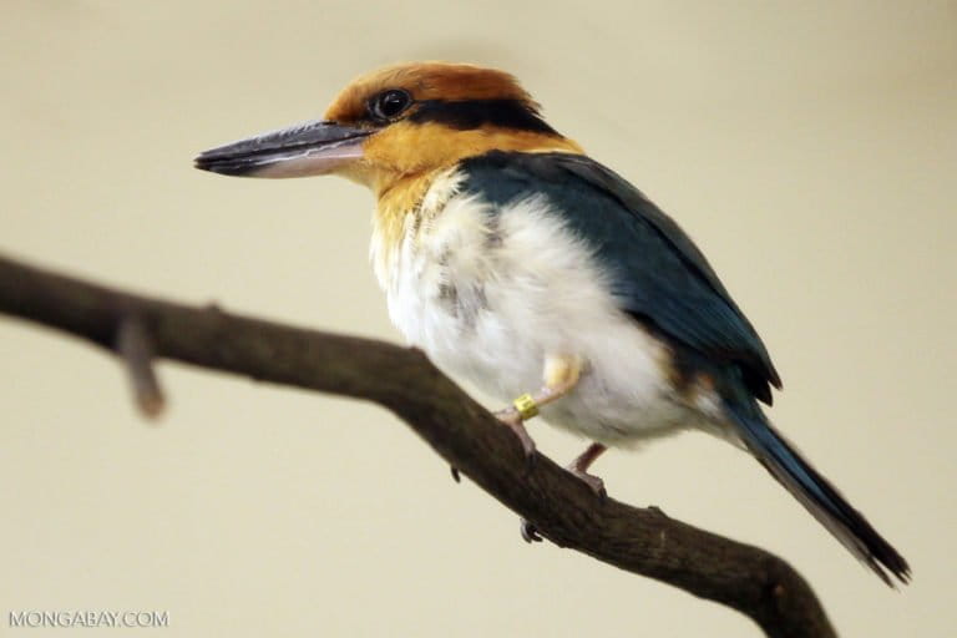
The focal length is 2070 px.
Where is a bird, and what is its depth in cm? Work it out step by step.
Location: (543, 276)
Opposite edges: (329, 106), (907, 565)
Apparent size = sqrt((907 - 329)**2 + (565 - 106)**2) = 738 px
Actual size ~ 17.0 cm
Depth = focal length * actual size / apparent size = 2070 * 17.0 / 738 = 47.7 cm
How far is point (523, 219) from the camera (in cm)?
47.1
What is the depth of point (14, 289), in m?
0.319
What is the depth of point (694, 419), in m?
0.483
